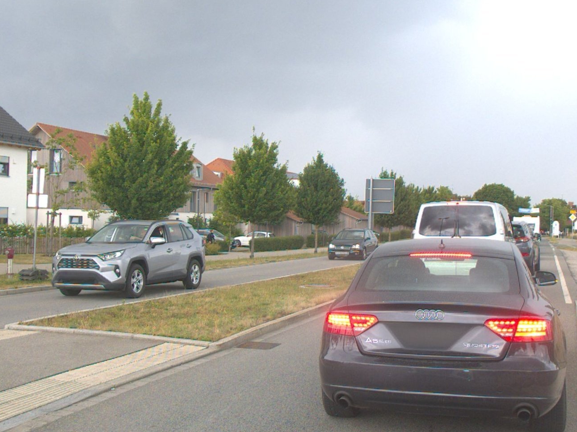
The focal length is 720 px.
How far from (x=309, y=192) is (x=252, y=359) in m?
43.4

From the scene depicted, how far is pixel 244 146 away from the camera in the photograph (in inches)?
1611

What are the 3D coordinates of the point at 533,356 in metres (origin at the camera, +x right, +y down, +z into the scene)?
(1.57, 0.86, 4.66)

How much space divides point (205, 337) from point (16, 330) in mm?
2920

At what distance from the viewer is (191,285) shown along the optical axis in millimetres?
17767

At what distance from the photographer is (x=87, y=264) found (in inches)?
585

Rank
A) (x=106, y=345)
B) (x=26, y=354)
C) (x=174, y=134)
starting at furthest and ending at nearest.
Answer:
(x=174, y=134) → (x=106, y=345) → (x=26, y=354)

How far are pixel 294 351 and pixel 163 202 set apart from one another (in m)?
21.0

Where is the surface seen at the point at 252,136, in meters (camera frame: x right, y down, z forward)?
(-2.08, -4.38, 41.86)

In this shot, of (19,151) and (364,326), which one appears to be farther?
(19,151)

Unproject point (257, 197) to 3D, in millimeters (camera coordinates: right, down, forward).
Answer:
(-1724, -1007, 40450)

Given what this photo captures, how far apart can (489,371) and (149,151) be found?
83.5ft

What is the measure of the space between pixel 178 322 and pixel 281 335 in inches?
67.4

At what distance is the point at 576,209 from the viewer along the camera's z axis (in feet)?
188

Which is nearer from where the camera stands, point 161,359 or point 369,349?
point 369,349

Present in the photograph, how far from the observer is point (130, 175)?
94.7ft

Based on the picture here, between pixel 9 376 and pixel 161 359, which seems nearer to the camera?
pixel 9 376

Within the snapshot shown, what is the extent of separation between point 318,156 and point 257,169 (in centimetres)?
1323

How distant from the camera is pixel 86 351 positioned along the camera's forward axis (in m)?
8.57

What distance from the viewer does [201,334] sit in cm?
962

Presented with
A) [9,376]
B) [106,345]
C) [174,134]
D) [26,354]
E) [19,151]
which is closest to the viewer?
[9,376]

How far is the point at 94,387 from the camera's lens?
6775 mm

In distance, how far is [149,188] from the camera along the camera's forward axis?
28817 millimetres
